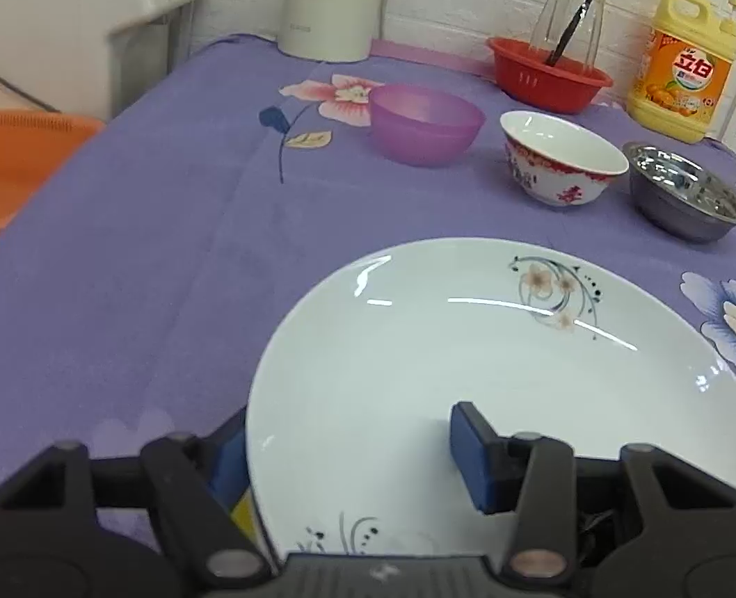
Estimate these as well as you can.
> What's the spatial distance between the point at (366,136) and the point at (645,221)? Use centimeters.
Around 26.3 centimeters.
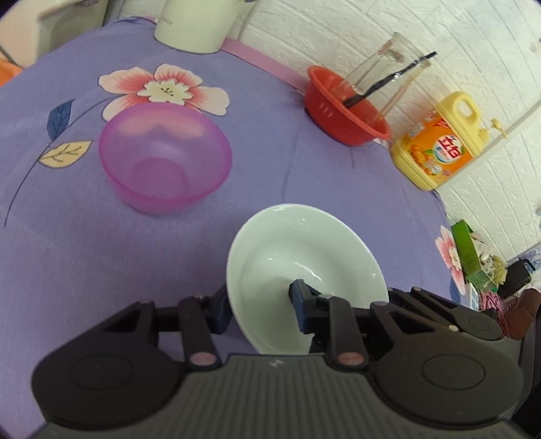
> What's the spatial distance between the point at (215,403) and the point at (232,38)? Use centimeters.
Around 55.7 centimeters.
